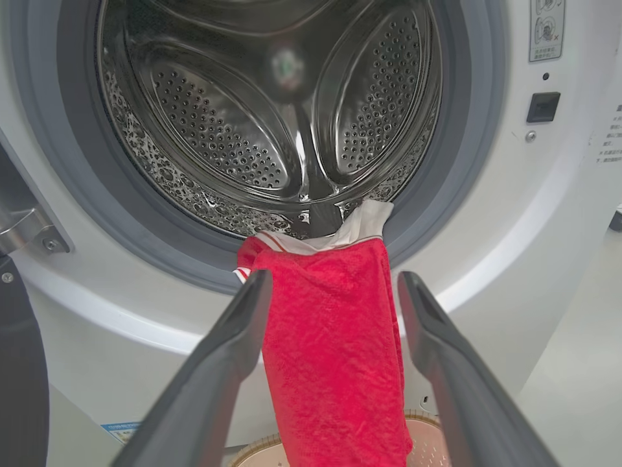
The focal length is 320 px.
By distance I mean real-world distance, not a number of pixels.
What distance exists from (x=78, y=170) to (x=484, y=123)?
0.299m

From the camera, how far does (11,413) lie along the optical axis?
0.215 m

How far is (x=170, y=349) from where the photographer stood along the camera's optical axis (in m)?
0.323

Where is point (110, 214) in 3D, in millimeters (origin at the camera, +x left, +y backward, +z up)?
(160, -265, 15)

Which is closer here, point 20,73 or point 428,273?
point 20,73

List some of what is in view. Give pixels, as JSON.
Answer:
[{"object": "clothes", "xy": [327, 336]}, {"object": "steel drum", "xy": [262, 117]}]

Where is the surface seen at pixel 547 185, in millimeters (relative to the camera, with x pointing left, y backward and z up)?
(-188, -236, 38)

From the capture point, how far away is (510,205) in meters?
0.250

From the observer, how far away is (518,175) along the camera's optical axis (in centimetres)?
24.0

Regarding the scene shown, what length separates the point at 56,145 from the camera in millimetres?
234

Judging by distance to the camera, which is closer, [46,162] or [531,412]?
[46,162]

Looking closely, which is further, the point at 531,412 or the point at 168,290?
the point at 531,412

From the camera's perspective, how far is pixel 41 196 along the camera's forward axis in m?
0.252

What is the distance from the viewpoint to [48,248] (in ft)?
0.899

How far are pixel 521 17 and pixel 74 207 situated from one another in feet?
1.122

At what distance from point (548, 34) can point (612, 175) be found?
13.0 cm

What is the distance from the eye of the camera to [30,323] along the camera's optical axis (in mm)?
238

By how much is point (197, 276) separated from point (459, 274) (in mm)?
251
